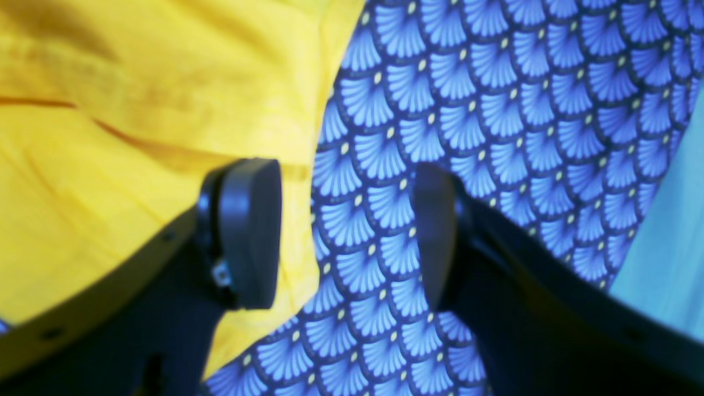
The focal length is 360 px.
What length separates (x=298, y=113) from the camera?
171 mm

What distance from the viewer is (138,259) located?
0.245 feet

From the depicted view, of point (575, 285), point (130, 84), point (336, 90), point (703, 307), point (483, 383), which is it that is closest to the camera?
point (575, 285)

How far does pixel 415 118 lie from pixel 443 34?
4.8 centimetres

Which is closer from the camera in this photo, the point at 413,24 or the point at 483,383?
the point at 413,24

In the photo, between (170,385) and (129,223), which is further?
(129,223)

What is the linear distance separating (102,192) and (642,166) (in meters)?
0.314

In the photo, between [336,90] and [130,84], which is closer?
[130,84]

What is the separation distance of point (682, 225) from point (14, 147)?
45.8 cm

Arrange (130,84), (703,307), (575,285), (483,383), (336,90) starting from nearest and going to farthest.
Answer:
(575,285) < (130,84) < (336,90) < (483,383) < (703,307)

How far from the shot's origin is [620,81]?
23.3 cm

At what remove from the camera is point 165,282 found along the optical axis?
70 millimetres

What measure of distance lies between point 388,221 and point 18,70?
17.3 cm

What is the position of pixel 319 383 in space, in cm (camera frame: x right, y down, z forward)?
(-1.8, 10.6, 20.1)

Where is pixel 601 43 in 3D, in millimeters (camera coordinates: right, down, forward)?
(155, -96, 229)

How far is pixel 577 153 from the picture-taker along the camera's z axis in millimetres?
232

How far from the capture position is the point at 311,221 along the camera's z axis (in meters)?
0.187

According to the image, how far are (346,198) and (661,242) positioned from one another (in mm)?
288

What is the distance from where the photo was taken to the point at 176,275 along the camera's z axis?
2.93 inches

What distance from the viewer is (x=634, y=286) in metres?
0.292

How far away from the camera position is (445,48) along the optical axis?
0.201 meters

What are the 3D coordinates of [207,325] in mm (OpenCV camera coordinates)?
(-36, 32, 88)

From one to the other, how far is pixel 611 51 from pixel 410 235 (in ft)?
0.570
